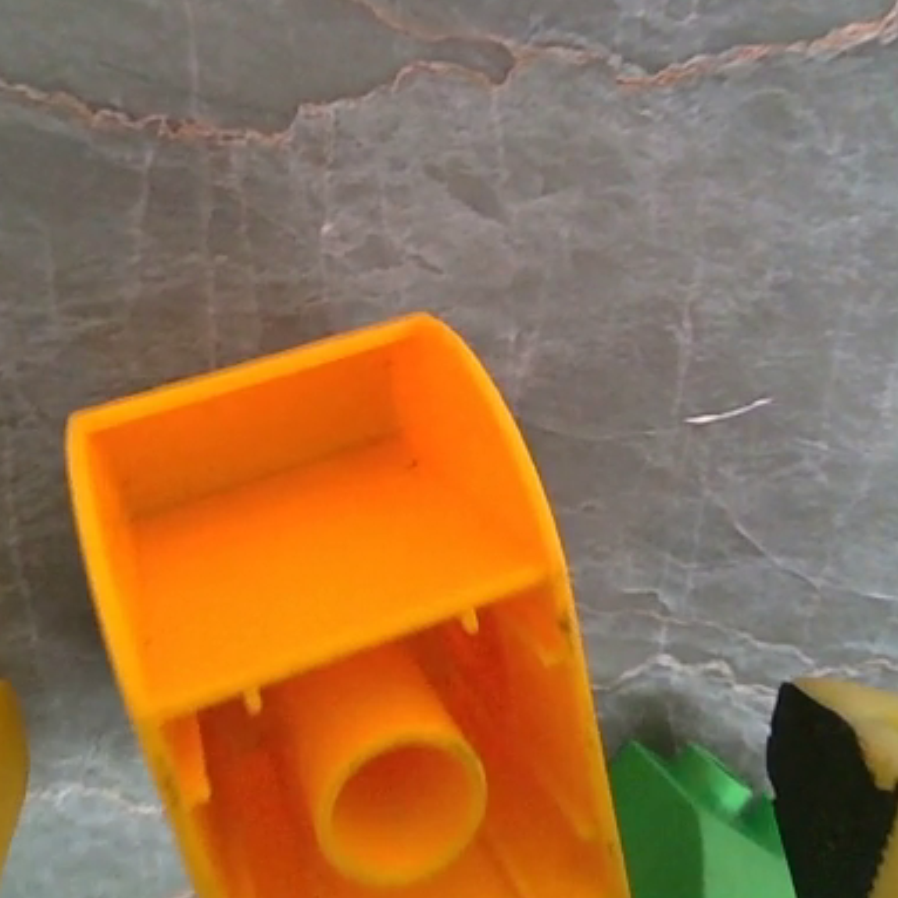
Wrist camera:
**Question:** how should u move the fingers to reach the orange lego at (x=322, y=540) (side, height, depth)
Answer in centimeters. Roughly is fine.
**Answer:** left: 1 centimeter, up: 3 centimeters and back: 1 centimeter

